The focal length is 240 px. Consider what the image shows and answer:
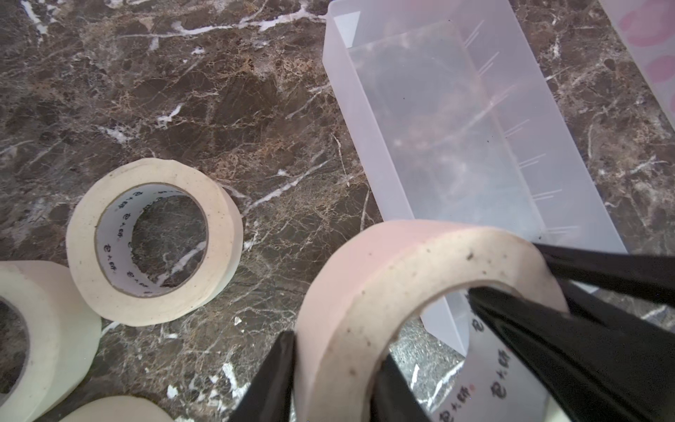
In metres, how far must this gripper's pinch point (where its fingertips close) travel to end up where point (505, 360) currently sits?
0.07

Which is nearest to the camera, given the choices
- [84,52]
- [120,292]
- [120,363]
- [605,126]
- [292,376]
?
[292,376]

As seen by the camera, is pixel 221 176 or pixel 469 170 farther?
pixel 469 170

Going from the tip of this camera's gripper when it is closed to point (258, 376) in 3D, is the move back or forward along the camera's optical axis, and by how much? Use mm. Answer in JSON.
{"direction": "back", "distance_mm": 26}

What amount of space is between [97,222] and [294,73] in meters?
0.21

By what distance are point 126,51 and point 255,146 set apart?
150 mm

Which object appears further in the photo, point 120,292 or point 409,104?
point 409,104

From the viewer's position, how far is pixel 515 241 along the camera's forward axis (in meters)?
0.08

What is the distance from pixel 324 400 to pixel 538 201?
0.30 metres

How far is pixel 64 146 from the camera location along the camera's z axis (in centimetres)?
20.9

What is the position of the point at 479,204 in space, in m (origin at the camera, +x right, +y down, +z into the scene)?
(0.157, -0.005, 0.250)

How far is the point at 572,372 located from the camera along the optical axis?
63 mm

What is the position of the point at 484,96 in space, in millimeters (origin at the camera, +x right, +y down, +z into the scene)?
(175, -120, 269)

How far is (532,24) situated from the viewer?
0.29m

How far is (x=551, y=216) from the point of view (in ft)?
0.81

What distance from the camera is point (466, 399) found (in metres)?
0.11

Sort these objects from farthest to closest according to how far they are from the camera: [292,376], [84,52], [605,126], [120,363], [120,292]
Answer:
1. [605,126]
2. [84,52]
3. [120,363]
4. [120,292]
5. [292,376]

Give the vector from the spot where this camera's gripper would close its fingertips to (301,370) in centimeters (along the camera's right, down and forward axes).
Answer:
(-0.9, -0.4, -2.3)

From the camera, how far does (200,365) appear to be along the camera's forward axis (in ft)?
0.66

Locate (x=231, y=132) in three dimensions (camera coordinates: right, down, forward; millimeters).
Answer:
(-96, -70, 229)

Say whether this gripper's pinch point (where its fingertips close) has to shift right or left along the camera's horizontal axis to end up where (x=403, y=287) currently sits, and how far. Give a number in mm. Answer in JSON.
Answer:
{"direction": "right", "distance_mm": 20}

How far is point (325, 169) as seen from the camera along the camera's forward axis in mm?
236

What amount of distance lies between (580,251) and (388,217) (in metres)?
0.14

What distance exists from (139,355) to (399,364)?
0.22m

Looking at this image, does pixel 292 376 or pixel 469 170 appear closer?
pixel 292 376

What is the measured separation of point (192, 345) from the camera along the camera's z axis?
0.659ft

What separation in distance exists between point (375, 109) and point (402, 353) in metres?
0.23
